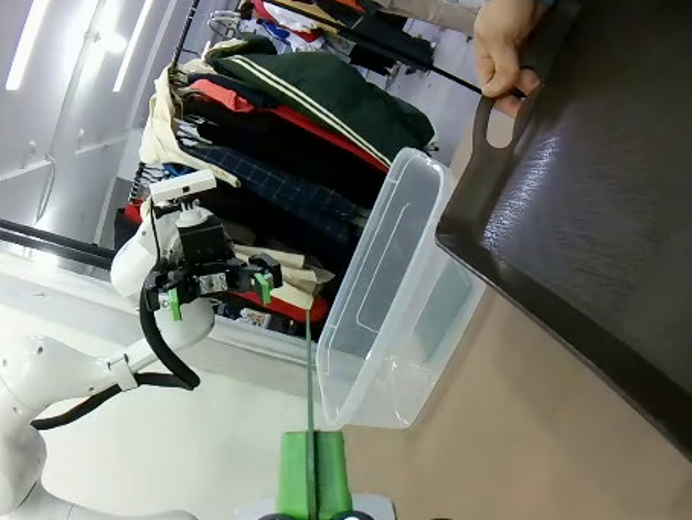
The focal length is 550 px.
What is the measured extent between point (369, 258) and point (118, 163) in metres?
5.961

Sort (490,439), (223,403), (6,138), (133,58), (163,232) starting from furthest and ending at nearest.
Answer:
1. (133,58)
2. (6,138)
3. (223,403)
4. (163,232)
5. (490,439)

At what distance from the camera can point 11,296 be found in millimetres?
1691

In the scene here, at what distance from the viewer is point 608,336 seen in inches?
12.76

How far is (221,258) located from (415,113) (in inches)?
50.44

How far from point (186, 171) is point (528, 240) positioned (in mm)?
1524

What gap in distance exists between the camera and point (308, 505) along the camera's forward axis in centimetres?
13.3

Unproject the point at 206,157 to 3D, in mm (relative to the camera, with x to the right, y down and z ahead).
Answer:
(-436, -328, 1681)

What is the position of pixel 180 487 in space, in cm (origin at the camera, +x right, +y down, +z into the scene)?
(-60.3, 82.9, 183.1)

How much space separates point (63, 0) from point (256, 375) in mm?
2872

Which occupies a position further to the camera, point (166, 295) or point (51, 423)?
point (51, 423)

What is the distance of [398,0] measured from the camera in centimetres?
288.2

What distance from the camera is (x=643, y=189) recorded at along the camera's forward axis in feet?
1.092

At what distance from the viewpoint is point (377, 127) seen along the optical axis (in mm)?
1646

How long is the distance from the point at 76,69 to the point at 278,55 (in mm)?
2946

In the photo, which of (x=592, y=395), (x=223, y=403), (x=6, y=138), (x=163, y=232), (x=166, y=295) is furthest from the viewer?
(x=6, y=138)

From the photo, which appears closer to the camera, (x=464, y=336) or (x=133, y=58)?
(x=464, y=336)

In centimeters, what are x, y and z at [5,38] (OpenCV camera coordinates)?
(-178.9, -123.9, 239.0)

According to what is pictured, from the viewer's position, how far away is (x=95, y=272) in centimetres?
251.9

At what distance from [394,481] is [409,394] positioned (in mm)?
124

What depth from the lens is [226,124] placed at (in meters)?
1.675

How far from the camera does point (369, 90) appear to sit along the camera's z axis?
5.423 feet

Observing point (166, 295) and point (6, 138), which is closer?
point (166, 295)
